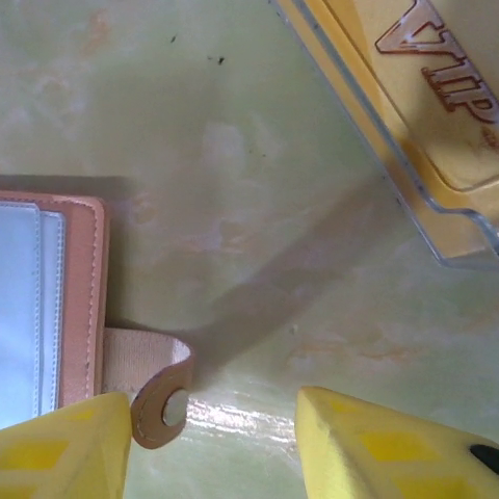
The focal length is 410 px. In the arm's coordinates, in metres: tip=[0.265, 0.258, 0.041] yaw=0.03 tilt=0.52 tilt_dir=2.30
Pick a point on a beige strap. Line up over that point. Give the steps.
Beige strap: at (147, 364)
Spot straight below the gripper: (246, 367)
Gap right in the image ≈ -0.032 m
Gap up in the image ≈ -0.001 m
Image right, in the arm's axes = (cos(yaw), sin(yaw)) = (cos(0.03), sin(0.03)) = (1.000, 0.030)
Image up, in the arm's axes = (-sin(yaw), cos(yaw)) = (-0.030, 1.000)
Move = gap right * image right + gap up * image up = -0.032 * (1.000, 0.030) + (-0.001) * (-0.030, 1.000) = (-0.032, -0.002) m
New position = tip + move = (0.265, 0.258) + (-0.032, -0.002) = (0.233, 0.256) m
Distance to move = sqrt((-0.032)^2 + (-0.002)^2) = 0.032 m
Already lined up (within 0.02 m)? 0.032 >= 0.02, so no
